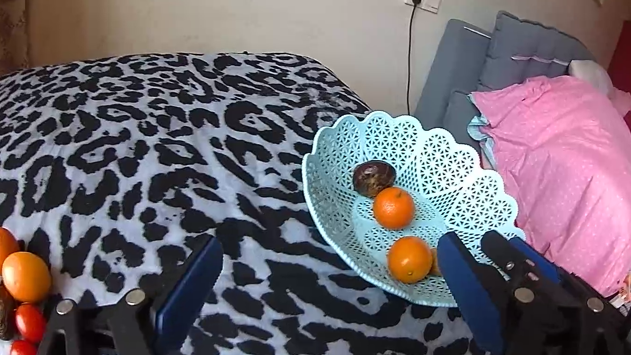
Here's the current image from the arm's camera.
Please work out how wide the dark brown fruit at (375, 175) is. 1.6 inches
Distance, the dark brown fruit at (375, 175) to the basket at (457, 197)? 4.5 inches
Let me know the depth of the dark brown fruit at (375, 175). 10.1 inches
